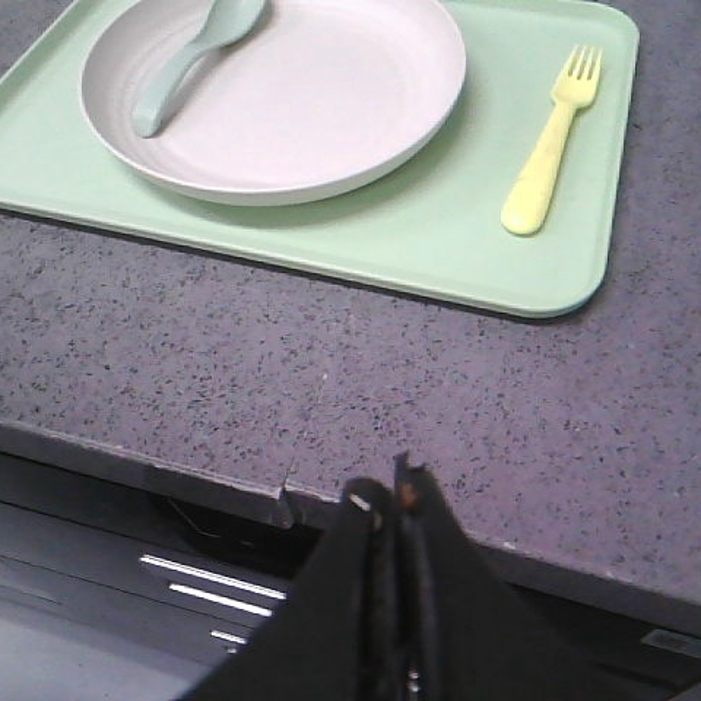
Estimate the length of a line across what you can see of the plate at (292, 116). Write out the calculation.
Physical span ≈ 20.9 cm
Opposite edges: (81, 102), (454, 102)
Span in the image = 454 - 81 = 373 px
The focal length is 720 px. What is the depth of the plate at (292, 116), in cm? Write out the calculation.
Depth = focal length * physical span / span in the image = 720 * 20.9 / 373 = 40.3 cm
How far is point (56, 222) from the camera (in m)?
0.394
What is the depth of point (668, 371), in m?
0.329
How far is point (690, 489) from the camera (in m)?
0.296
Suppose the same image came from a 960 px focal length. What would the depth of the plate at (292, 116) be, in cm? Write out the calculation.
Depth = focal length * physical span / span in the image = 960 * 20.9 / 373 = 53.8 cm
